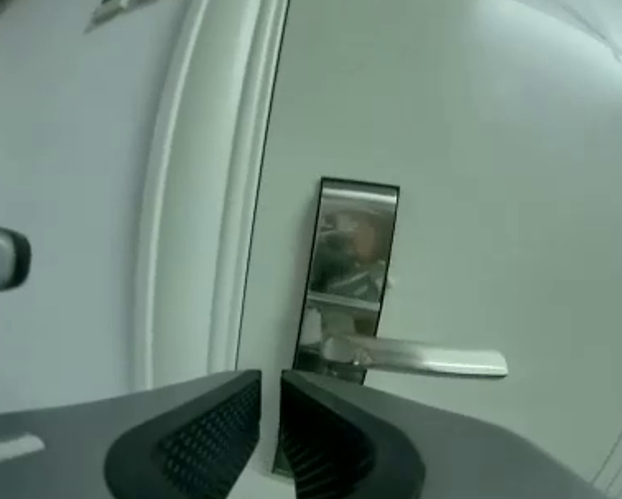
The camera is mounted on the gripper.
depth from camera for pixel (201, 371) around 0.231 m
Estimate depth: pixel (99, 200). around 0.247 m
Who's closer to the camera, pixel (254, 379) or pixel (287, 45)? pixel (254, 379)
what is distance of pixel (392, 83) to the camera around 0.209 m
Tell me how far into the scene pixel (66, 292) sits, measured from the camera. around 0.262 m
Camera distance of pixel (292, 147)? around 0.222 m
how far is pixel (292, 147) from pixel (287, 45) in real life around 0.118 m
